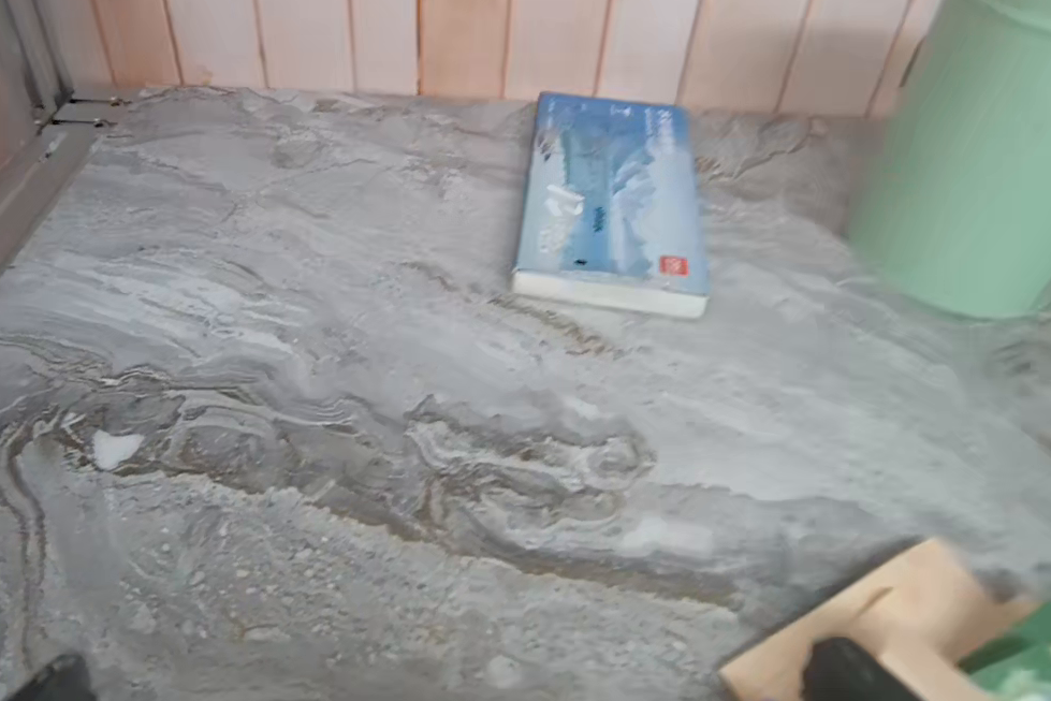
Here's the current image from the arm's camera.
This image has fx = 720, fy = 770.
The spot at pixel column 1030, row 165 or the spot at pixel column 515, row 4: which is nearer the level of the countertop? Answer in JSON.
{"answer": "spot at pixel column 515, row 4"}
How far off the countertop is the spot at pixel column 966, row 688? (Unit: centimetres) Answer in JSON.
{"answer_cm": 3.2}
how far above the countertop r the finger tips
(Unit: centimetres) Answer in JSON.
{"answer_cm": 15.5}
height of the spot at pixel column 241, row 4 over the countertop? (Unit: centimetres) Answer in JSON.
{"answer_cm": 5.6}
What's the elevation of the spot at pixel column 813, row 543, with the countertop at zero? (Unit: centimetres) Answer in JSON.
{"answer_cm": 0.0}
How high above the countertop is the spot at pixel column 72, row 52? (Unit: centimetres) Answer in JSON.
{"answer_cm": 1.9}
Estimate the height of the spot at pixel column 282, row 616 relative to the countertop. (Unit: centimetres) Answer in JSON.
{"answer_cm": 0.0}
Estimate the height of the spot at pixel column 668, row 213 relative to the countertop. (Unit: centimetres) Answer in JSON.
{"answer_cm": 1.7}
